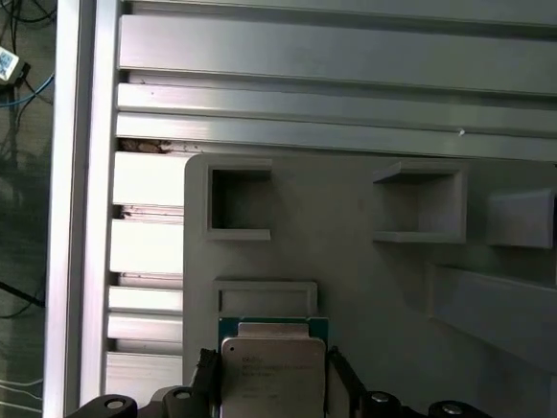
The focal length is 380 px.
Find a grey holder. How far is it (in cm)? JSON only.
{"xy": [421, 196], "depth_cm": 21.3}
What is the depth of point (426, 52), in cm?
22.0
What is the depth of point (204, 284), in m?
0.22
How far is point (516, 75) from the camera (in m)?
0.22
